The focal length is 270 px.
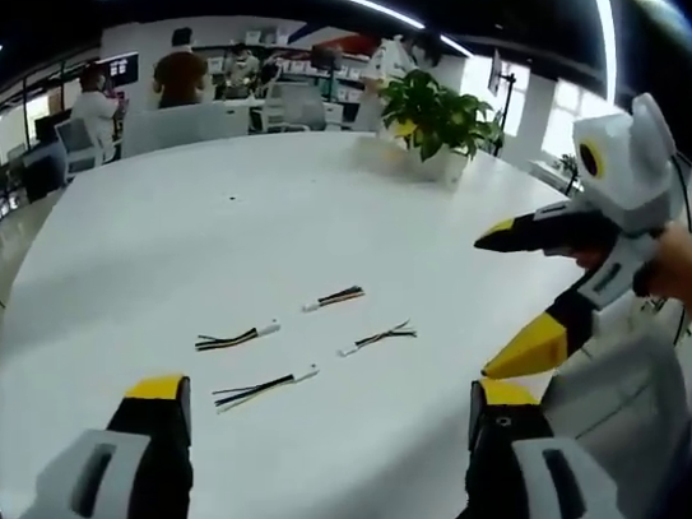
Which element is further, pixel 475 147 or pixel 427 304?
pixel 475 147

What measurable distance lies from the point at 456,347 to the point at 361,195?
407mm

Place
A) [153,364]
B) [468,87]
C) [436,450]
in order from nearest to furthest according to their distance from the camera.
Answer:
1. [436,450]
2. [153,364]
3. [468,87]

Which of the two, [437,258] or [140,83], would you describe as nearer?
[437,258]

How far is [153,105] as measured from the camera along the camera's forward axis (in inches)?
69.56

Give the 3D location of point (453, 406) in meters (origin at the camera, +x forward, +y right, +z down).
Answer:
(0.226, 0.108, 0.146)

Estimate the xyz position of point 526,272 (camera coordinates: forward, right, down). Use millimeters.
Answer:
(447, 360, 26)

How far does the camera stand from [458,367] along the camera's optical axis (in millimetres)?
264

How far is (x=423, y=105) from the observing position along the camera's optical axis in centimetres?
63.4

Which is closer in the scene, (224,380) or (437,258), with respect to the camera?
(224,380)

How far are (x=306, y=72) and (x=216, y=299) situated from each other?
5.957 metres

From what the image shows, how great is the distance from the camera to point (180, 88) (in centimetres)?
166.1

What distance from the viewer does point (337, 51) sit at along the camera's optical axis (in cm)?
350.5

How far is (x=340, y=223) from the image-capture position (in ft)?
1.573

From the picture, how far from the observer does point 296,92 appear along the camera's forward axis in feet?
6.811

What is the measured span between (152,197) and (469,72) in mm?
6747

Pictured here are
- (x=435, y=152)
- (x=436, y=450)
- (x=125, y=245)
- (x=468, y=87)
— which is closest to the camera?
(x=436, y=450)

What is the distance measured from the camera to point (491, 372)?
125 mm

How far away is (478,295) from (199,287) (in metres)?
0.393

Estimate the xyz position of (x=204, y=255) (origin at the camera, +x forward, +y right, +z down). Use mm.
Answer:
(353, -205, -5)

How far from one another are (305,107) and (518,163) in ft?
14.969

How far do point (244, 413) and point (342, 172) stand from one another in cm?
64.5

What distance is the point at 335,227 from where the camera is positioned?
467 millimetres
